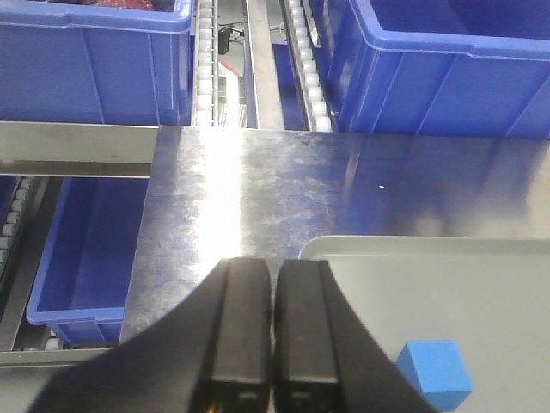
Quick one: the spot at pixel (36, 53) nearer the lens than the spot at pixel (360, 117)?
Yes
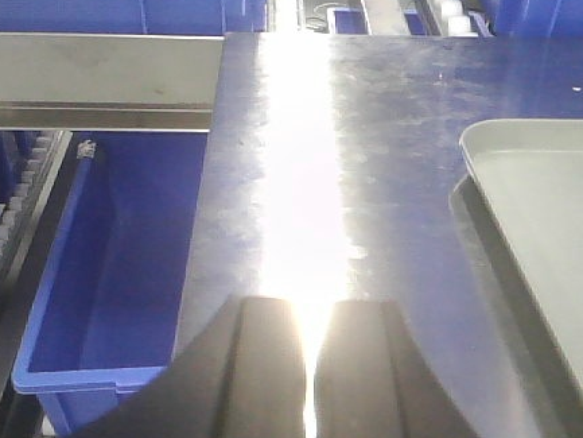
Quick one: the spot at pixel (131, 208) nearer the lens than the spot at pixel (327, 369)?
No
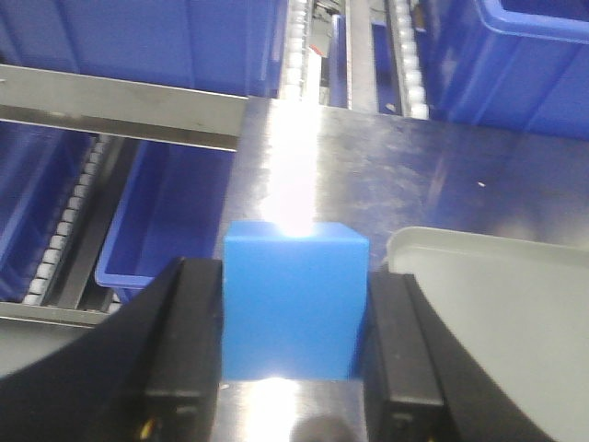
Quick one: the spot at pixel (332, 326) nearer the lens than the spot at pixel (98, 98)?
Yes
